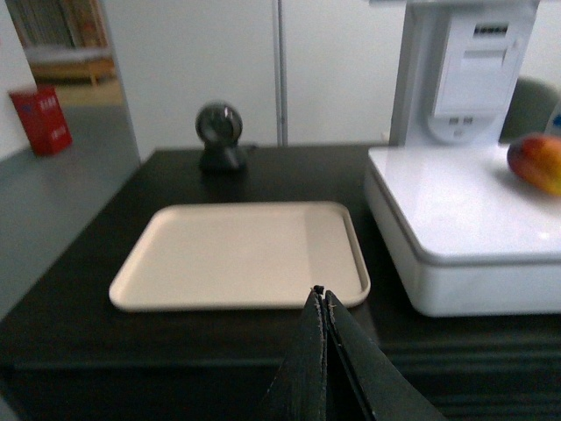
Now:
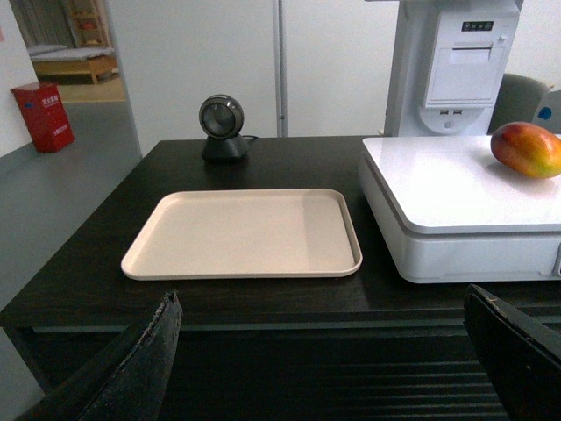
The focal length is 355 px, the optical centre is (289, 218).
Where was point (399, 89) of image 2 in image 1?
[406, 96]
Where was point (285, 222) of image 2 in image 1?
[286, 241]
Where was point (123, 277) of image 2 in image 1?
[111, 307]
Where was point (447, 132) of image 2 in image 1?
[457, 142]
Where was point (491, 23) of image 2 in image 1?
[505, 26]
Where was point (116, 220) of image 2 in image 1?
[106, 239]
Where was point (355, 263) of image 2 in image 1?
[362, 289]
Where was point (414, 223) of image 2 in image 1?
[428, 250]
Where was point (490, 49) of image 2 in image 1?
[504, 54]
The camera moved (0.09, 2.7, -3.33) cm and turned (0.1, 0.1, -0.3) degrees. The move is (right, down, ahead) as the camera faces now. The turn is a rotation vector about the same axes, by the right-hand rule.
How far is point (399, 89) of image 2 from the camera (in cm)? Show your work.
Match in image 1: (406, 96)
Lens distortion: small
With the camera's turn undone = (406, 96) rotated by (-0.1, -0.1, 0.3) degrees = (406, 97)
Shift in y = 97 - 89 = 8 px, too small to triangulate
Depth: about 64.3 cm
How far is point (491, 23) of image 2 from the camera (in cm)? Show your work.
Match in image 1: (505, 26)
Lens distortion: small
With the camera's turn undone = (505, 26) rotated by (-0.1, -0.1, 0.3) degrees = (505, 28)
Shift in x = 505 - 491 = 14 px
Pixels from centre = 505 - 289 = 216 px
Depth = (focal length * move right - pixels from centre * move ahead) / shift = (355 * 0.09 - 216 * (-3.33)) / 14 = (31.95 - (-719.28)) / 14 = 751.23 / 14 = 53.7 cm
